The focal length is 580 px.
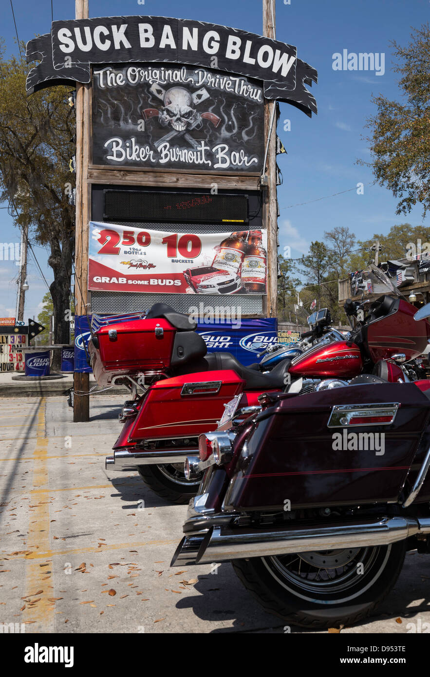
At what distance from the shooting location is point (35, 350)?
65.7 ft

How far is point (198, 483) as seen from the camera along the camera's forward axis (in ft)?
18.0

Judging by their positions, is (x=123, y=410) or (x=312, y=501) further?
(x=123, y=410)

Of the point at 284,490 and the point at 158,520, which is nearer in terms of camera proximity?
the point at 284,490

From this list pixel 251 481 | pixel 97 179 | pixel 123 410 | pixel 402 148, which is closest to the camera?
pixel 251 481

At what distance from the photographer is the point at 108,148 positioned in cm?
1073

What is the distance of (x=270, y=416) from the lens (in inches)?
113

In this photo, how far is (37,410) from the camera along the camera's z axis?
1338cm

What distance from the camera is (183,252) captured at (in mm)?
10836

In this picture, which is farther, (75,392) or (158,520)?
(75,392)

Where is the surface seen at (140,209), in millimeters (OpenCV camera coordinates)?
(-1374, -2391, 10781)

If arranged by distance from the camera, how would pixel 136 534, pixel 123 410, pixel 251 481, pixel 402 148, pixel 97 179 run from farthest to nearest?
pixel 402 148 > pixel 97 179 > pixel 123 410 > pixel 136 534 > pixel 251 481

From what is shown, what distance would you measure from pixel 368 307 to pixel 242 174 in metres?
6.53

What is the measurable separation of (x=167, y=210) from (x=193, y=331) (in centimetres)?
587

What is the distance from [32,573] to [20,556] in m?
0.36

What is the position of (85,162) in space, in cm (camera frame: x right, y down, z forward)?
(-236, -321, 1059)

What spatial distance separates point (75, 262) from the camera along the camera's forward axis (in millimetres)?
10664

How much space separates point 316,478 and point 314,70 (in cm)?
1097

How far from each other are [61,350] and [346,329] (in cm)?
2087

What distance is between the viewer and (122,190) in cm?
1076

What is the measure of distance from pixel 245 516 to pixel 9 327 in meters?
33.9

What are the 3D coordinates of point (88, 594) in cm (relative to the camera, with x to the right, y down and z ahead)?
(-76, 154, 348)

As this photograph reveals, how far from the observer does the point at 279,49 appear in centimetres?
1135
